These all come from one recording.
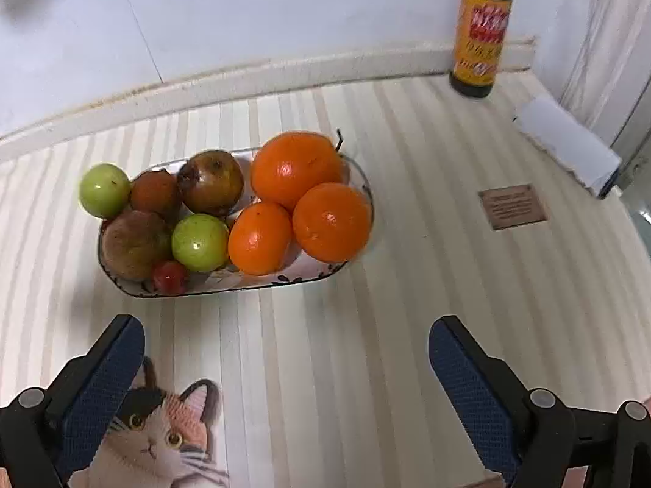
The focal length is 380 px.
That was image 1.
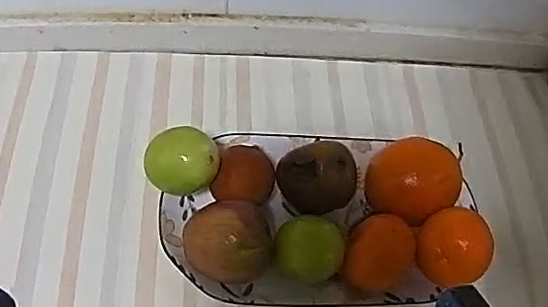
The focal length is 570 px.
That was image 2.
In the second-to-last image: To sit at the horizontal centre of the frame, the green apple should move right.
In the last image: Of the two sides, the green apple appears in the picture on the left.
